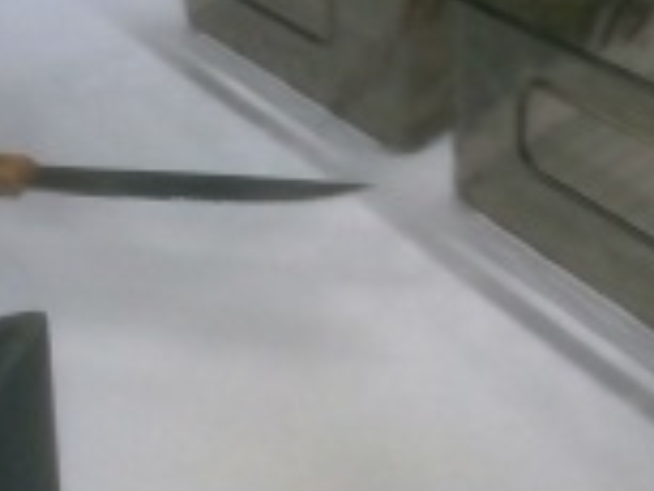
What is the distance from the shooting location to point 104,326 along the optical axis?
0.952 ft

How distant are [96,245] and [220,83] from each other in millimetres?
105

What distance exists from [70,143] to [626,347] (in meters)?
0.223

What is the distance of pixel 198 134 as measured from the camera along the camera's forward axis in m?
0.365

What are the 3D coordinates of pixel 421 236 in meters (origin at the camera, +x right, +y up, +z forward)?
(0.030, 0.002, 0.309)

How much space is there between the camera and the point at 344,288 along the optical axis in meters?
0.295

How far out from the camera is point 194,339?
28.3cm

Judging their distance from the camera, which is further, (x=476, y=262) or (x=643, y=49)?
(x=643, y=49)

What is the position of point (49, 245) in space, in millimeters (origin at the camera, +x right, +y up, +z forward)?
(-98, 0, 322)

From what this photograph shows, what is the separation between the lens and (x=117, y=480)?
24.6 centimetres

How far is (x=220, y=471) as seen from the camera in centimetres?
24.6

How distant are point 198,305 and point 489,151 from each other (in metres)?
0.102

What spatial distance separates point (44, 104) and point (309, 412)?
0.203 m

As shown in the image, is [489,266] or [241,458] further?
[489,266]

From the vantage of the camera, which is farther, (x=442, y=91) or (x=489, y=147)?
(x=442, y=91)

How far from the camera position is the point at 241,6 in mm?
378

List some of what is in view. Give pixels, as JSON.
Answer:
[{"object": "knife", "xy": [100, 181]}]

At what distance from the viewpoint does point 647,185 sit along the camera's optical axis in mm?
279
